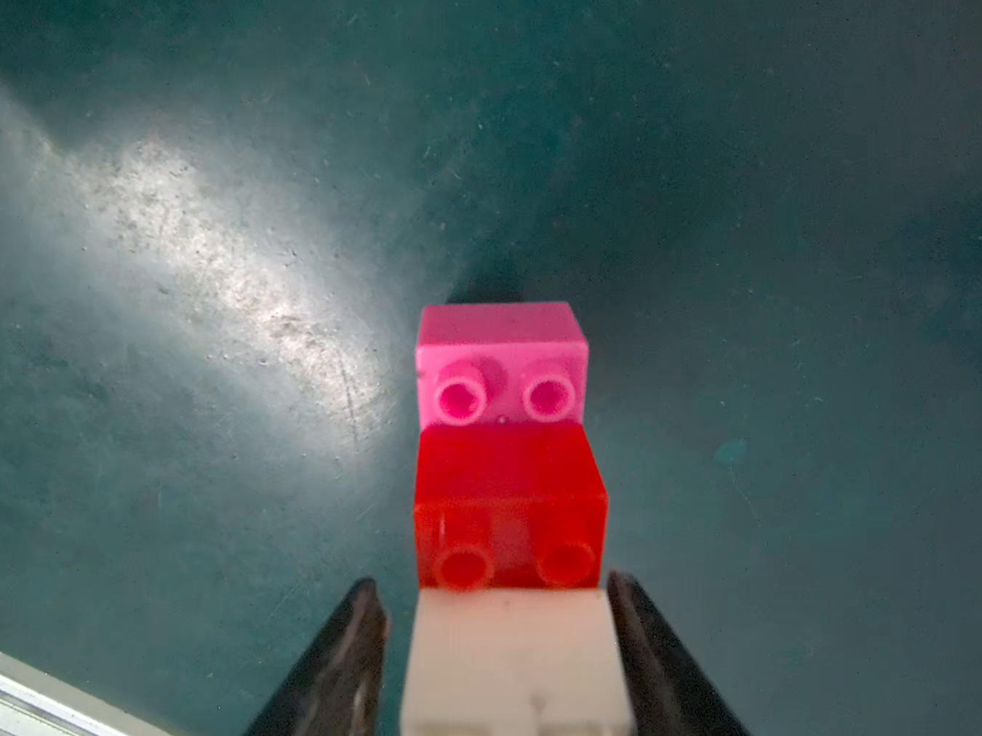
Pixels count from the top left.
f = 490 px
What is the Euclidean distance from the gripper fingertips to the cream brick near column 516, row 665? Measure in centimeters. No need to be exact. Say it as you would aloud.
two centimetres
